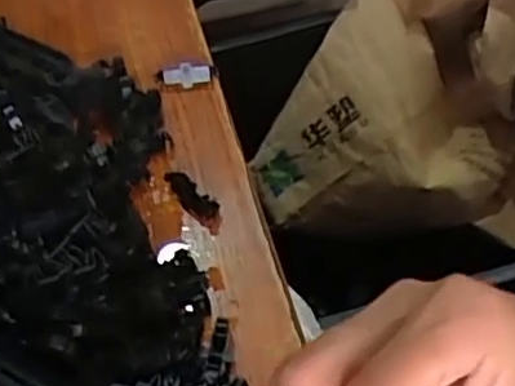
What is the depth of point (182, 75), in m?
0.415
